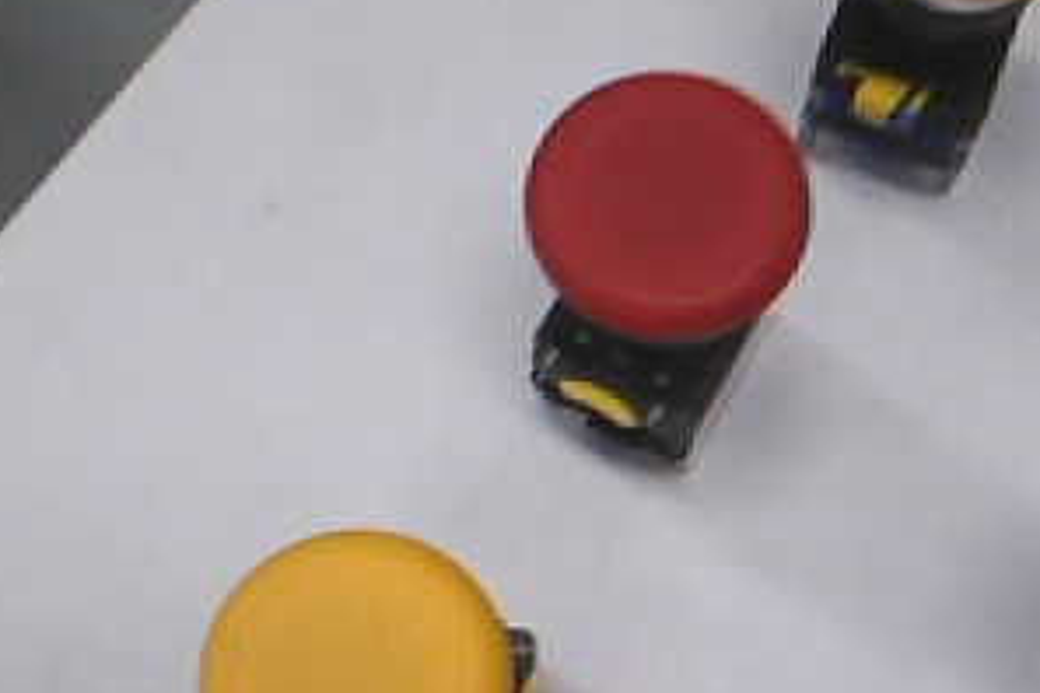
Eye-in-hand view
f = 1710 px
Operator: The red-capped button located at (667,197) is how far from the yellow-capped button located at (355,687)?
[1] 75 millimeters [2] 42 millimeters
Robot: [1] 75 millimeters
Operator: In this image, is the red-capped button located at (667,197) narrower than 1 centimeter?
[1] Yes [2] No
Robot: [2] No
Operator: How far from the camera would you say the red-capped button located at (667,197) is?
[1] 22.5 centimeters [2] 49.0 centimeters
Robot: [1] 22.5 centimeters
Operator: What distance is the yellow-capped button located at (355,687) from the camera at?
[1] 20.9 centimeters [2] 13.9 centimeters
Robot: [1] 20.9 centimeters
